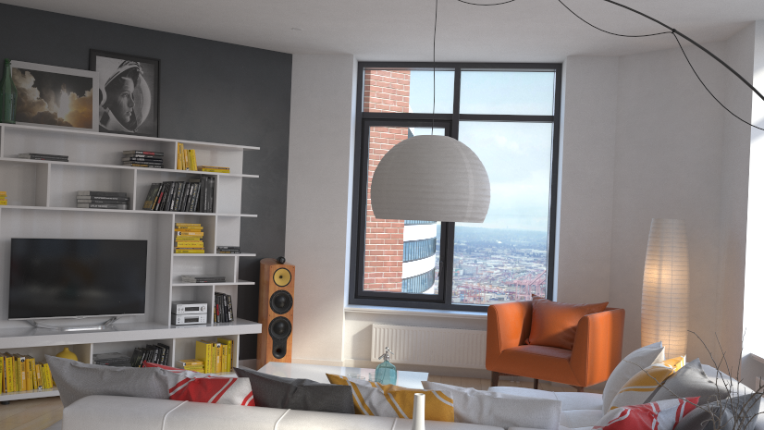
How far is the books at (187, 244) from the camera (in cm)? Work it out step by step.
Endpoints: (175, 244), (203, 244)
Actual size ≈ 24.4 cm
Size in pixels = 203 − 175 = 28 px
Focal length ≈ 820 px
Distance from the camera = focal length × actual size ÷ size in pixels = 820 × 24.4 ÷ 28 = 714.6 cm
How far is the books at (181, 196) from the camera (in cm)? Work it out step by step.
Endpoints: (181, 181), (180, 211)
Actual size ≈ 25.1 cm
Size in pixels = √((181 − 180)² + (211 − 181)²) = 30 px
Distance from the camera = focal length × actual size ÷ size in pixels = 820 × 25.1 ÷ 30 = 686.1 cm
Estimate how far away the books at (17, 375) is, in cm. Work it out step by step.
Endpoints: (15, 354), (19, 391)
Actual size ≈ 27.8 cm
Size in pixels = √((19 − 15)² + (391 − 354)²) = 37 px
Distance from the camera = focal length × actual size ÷ size in pixels = 820 × 27.8 ÷ 37 = 616.1 cm
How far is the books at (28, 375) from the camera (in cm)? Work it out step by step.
Endpoints: (29, 356), (28, 391)
Actual size ≈ 26.5 cm
Size in pixels = √((29 − 28)² + (391 − 356)²) = 35 px
Distance from the camera = focal length × actual size ÷ size in pixels = 820 × 26.5 ÷ 35 = 620.9 cm
